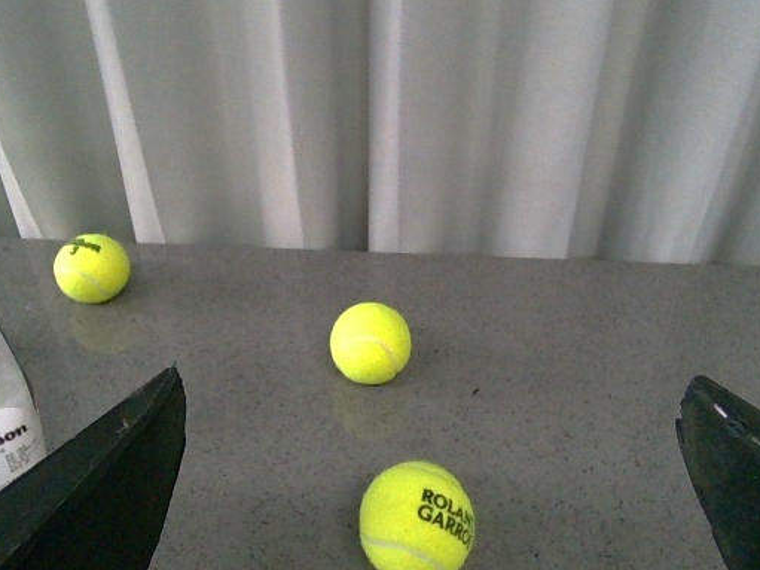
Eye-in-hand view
Please tell me if, in the camera image, the end effector must shift up or down to be aimed at the yellow ball located at (418, 523). Down
What's the along-axis gap between the gripper tips and the yellow ball located at (418, 523)? Answer in cm. ~12.5 cm
